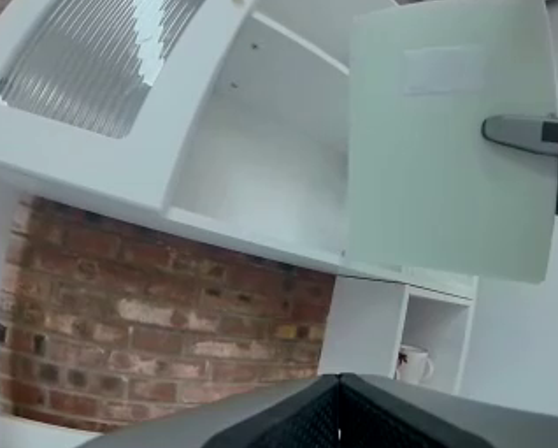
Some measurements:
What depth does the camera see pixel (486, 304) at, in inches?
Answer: About 29.4 in from the camera.
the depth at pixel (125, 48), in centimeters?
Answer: About 27.8 cm.
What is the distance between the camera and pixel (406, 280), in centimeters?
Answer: The camera is 43.4 cm from pixel (406, 280).
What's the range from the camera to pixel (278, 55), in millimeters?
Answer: The camera is 421 mm from pixel (278, 55).
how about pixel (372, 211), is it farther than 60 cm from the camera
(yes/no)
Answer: no
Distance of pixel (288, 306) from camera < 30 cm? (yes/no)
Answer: no
